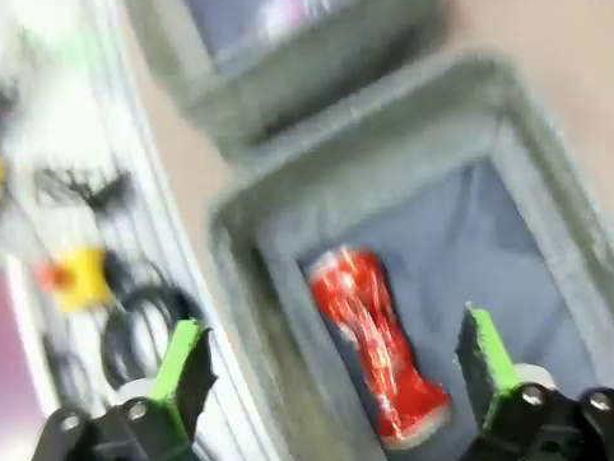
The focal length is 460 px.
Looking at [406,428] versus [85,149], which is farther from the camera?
[85,149]

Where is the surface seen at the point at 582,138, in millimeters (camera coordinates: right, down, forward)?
(200, -66, 291)

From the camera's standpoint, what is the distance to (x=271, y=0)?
40.0cm

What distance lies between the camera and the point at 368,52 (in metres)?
0.30

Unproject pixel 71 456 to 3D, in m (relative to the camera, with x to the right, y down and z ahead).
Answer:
(-0.050, 0.048, 0.082)

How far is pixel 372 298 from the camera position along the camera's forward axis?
29.1 cm

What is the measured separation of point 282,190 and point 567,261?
20.6cm

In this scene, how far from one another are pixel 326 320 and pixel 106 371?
0.38m

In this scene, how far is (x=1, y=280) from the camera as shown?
62.2 cm

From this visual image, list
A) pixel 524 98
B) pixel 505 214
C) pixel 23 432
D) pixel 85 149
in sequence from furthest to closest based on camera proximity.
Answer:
pixel 85 149
pixel 23 432
pixel 505 214
pixel 524 98

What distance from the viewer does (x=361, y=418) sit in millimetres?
316

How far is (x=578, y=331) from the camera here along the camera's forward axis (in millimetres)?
270

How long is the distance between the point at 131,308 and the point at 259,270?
0.30 meters

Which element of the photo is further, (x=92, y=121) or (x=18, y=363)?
(x=92, y=121)

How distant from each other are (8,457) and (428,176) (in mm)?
697

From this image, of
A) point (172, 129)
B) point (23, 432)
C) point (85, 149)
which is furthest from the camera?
point (85, 149)

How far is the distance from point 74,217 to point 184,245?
0.731 feet

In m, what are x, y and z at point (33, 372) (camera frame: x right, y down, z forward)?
(-0.404, 0.211, 0.581)

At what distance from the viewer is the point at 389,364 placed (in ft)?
0.92

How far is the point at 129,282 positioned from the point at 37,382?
220 millimetres

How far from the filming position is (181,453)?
3.50 inches

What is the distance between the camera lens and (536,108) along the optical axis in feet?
0.76
